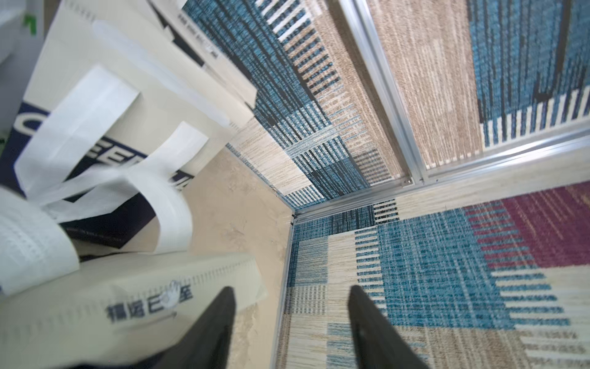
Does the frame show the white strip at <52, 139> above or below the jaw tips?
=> Above
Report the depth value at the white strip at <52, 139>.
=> About 13.1 cm
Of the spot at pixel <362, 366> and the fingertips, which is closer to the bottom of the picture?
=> The spot at pixel <362, 366>
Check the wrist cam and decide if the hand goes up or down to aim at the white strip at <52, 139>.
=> Up
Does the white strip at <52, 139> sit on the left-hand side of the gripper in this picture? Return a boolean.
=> True
